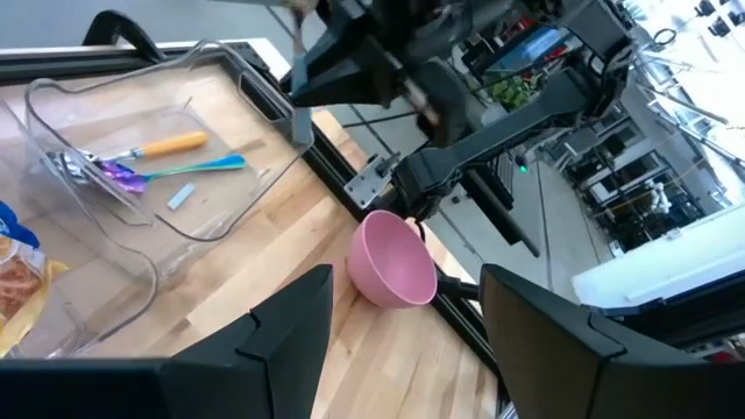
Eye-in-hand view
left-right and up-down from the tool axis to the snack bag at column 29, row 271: 0.223 m to the left, then 0.057 m down.
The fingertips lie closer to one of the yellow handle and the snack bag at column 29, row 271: the snack bag.
